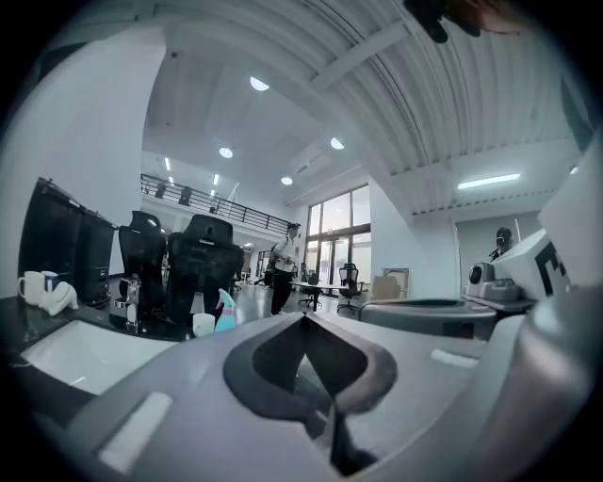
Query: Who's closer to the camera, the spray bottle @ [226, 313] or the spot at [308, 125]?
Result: The spray bottle @ [226, 313], it seems.
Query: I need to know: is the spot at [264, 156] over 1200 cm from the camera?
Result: No.
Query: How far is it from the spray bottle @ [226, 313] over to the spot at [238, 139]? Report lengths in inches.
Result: That's roughly 238.0 in.
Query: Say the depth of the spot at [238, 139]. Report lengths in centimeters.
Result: The depth is 437.0 cm.
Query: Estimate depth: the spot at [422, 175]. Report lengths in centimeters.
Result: About 180.2 cm.
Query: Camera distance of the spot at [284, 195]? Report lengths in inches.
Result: The depth is 284.9 in.
